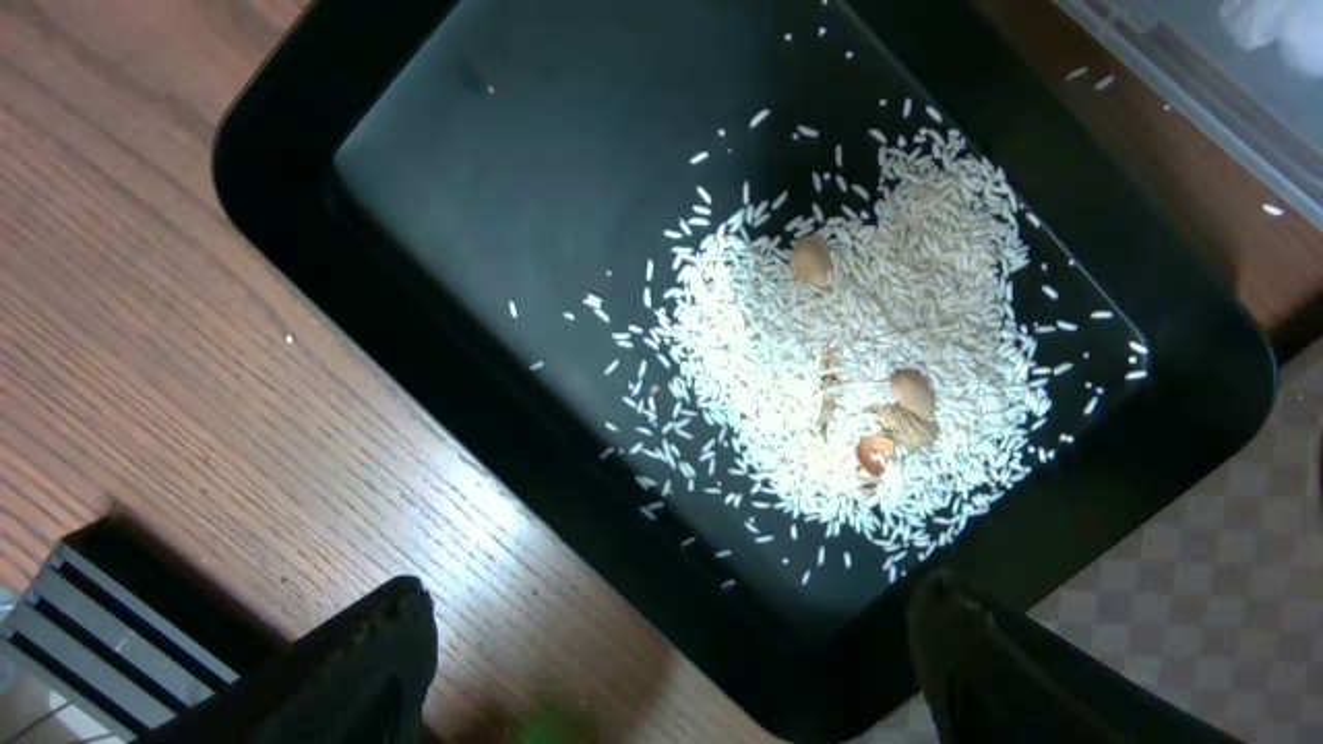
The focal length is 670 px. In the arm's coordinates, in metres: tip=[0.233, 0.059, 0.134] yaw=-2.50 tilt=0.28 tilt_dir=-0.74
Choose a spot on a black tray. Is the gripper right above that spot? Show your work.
Black tray: at (507, 182)
Spot straight below the gripper: (686, 395)
Error right in the picture ≈ -0.061 m
Error up in the picture ≈ 0.072 m
Picture right, in the arm's axes = (cos(yaw), sin(yaw)) = (cos(-2.50), sin(-2.50)) = (-0.801, -0.598)
Picture up, in the arm's axes = (-sin(yaw), cos(yaw)) = (0.598, -0.801)
Move = error right * picture right + error up * picture up = -0.061 * (-0.801, -0.598) + 0.072 * (0.598, -0.801) = (0.092, -0.021) m
New position = tip + move = (0.233, 0.059) + (0.092, -0.021) = (0.325, 0.038) m
Distance to move = sqrt(0.092^2 + (-0.021)^2) = 0.094 m
Lined up (within 0.02 m)? 0.094 >= 0.02, so no
